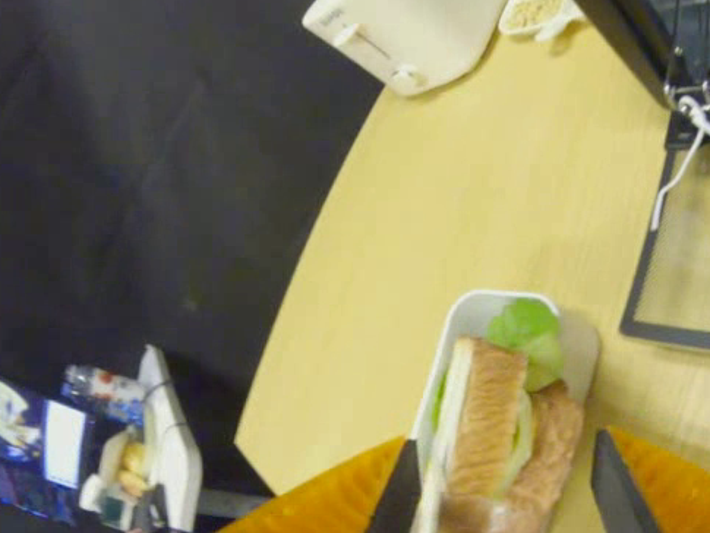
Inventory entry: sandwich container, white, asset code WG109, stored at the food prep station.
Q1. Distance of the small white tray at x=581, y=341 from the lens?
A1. The small white tray at x=581, y=341 sits 8.0 in from the camera.

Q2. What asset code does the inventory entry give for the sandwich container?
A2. The asset code given for the sandwich container is WG109.

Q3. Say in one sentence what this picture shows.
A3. A gripper with orange fingers is positioned over a sandwich in a white container on a light wooden table.

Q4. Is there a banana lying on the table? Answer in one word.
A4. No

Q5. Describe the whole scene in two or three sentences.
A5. A light wooden table with a curved edge holds a white container with a sandwich and some green lettuce in it, and orange and black gripper fingers reach in from the bottom of the view. A white board-like item sits at the top, and a black mesh object is on the right. Beyond the table is a dark floor, with a plastic bottle and other items in the lower left.

